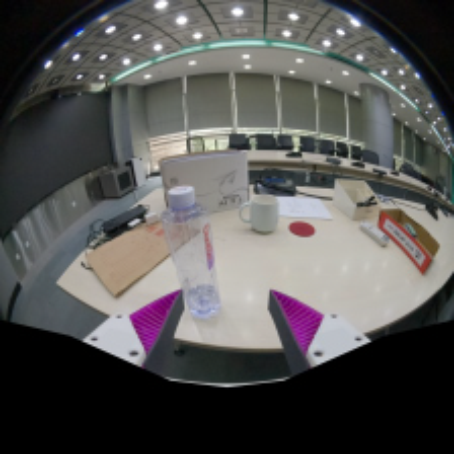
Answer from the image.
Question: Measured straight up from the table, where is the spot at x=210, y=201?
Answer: It's 5.0 cm up.

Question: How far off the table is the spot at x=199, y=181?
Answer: Its height is 13.0 cm.

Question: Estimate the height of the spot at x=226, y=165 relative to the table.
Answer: Its height is 17.5 cm.

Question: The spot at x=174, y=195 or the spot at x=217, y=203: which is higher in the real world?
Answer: The spot at x=174, y=195 is higher.

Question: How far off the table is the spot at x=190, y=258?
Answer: It's 15.3 cm up.

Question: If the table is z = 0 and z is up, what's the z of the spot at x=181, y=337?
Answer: It's 0.0 cm up.

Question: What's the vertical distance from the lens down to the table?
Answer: It's 29.7 cm up.

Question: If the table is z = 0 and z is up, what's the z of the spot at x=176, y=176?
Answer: It's 16.2 cm up.

